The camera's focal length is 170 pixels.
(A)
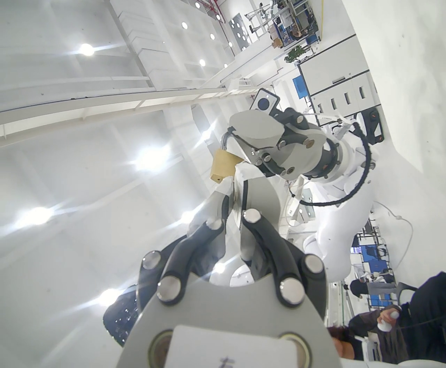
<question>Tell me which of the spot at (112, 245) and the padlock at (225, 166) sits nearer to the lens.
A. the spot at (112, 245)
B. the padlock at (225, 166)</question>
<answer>B</answer>
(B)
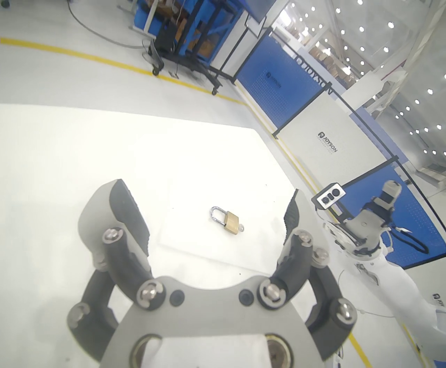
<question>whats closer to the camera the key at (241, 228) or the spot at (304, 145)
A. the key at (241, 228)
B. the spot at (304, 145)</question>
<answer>A</answer>
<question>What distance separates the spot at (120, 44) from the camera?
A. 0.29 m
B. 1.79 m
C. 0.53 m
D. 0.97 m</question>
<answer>B</answer>
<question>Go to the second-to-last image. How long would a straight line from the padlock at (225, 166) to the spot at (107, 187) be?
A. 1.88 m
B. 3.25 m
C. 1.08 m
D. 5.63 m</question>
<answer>B</answer>
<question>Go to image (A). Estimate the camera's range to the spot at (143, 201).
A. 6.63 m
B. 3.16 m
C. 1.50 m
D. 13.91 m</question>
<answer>B</answer>
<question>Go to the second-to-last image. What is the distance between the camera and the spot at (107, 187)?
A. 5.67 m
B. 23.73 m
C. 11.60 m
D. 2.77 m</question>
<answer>D</answer>
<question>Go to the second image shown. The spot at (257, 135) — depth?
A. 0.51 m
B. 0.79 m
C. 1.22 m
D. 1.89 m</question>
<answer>B</answer>
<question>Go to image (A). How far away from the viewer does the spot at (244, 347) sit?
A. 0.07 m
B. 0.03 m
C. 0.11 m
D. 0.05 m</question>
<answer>D</answer>
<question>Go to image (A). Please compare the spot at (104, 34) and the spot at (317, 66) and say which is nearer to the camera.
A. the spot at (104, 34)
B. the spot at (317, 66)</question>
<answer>B</answer>
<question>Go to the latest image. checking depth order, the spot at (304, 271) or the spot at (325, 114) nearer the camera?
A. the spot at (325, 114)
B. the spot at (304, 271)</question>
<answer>B</answer>
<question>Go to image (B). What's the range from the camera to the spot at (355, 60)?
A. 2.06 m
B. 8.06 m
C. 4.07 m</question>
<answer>C</answer>
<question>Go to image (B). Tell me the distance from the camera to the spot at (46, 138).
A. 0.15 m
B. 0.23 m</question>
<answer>B</answer>
